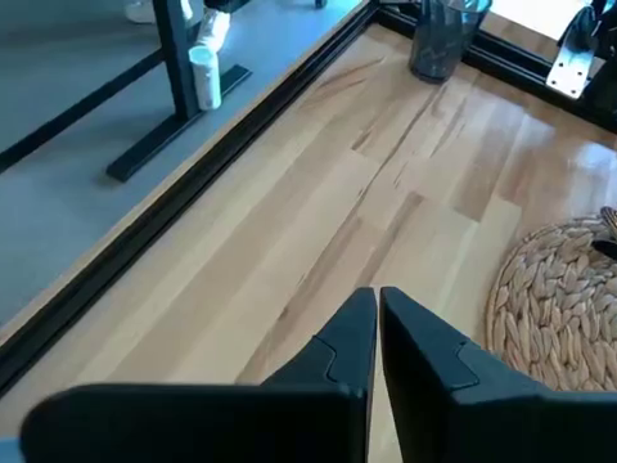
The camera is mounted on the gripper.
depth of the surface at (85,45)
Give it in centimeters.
About 188.4 centimeters

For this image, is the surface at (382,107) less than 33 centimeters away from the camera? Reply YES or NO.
NO

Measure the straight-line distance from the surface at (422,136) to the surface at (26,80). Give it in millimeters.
About 1816 millimeters

